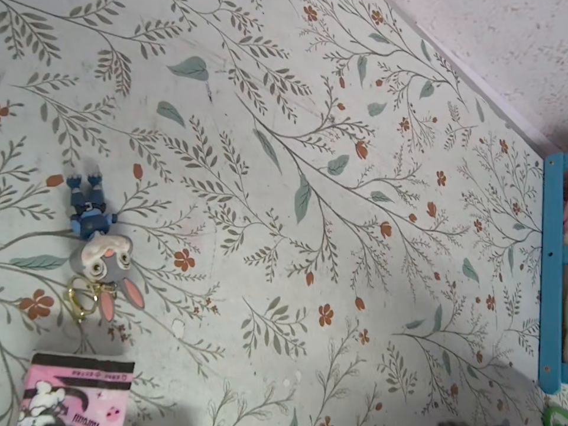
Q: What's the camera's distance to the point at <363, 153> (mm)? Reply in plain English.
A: The point at <363, 153> is at a depth of 389 millimetres.
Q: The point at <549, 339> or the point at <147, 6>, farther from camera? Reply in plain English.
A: Between the point at <549, 339> and the point at <147, 6>, the one lying at greater depth is the point at <549, 339>.
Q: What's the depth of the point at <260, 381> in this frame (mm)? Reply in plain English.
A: The point at <260, 381> lies at roughly 288 millimetres from the camera.
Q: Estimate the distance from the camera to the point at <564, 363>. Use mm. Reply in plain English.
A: The estimated depth of the point at <564, 363> from the camera is 477 millimetres.
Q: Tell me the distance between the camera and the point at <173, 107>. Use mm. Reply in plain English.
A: Looking through the camera, the point at <173, 107> is about 287 millimetres away.
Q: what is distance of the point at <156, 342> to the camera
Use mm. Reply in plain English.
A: The distance from the camera to the point at <156, 342> is 253 millimetres.
